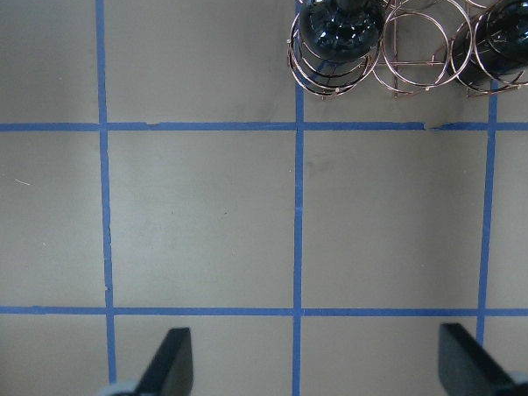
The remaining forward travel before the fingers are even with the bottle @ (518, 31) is 19.7 centimetres.
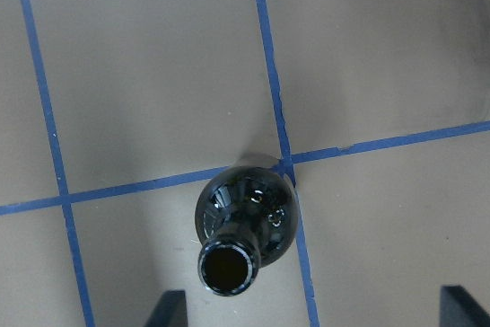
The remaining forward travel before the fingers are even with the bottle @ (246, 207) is 10.3 centimetres.
